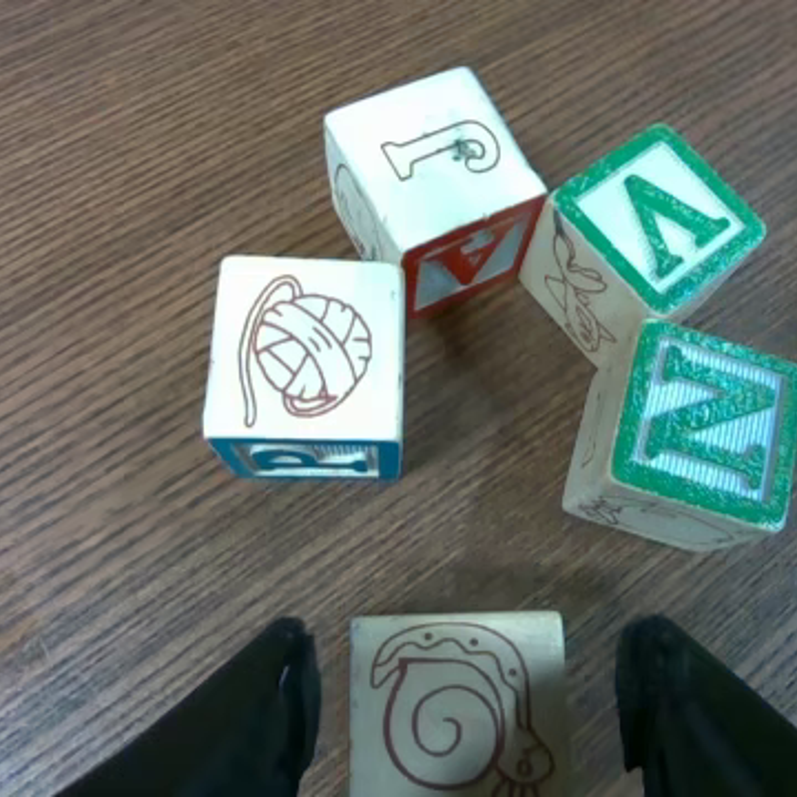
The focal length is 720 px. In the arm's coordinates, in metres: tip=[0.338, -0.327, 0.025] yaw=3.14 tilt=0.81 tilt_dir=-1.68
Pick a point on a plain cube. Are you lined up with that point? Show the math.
Plain cube: pixel (457, 674)
Spot straight below the gripper: (469, 654)
Error right in the picture: about -0.001 m
Error up in the picture: about -0.003 m
Picture right, in the arm's axes = (cos(yaw), sin(yaw)) = (cos(3.14), sin(3.14)) = (-1.000, 0.002)
Picture up, in the arm's axes = (-sin(yaw), cos(yaw)) = (-0.002, -1.000)
Move = error right * picture right + error up * picture up = -0.001 * (-1.000, 0.002) + (-0.003) * (-0.002, -1.000) = (0.001, 0.003) m
Goal = tip + move = (0.338, -0.327) + (0.001, 0.003) = (0.339, -0.324) m
Distance to move = sqrt(0.001^2 + 0.003^2) = 0.003 m
Lined up (within 0.02 m)? 0.003 < 0.02, so yes
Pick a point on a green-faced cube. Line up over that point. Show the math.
Green-faced cube: pixel (687, 439)
Spot straight below the gripper: (469, 654)
Error right in the picture: about 0.034 m
Error up in the picture: about 0.032 m
Picture right, in the arm's axes = (cos(yaw), sin(yaw)) = (cos(3.14), sin(3.14)) = (-1.000, 0.002)
Picture up, in the arm's axes = (-sin(yaw), cos(yaw)) = (-0.002, -1.000)
Move = error right * picture right + error up * picture up = 0.034 * (-1.000, 0.002) + 0.032 * (-0.002, -1.000) = (-0.034, -0.032) m
Goal = tip + move = (0.338, -0.327) + (-0.034, -0.032) = (0.304, -0.359) m
Distance to move = sqrt((-0.034)^2 + (-0.032)^2) = 0.047 m
Lined up already (within 0.02 m)? 0.047 >= 0.02, so no
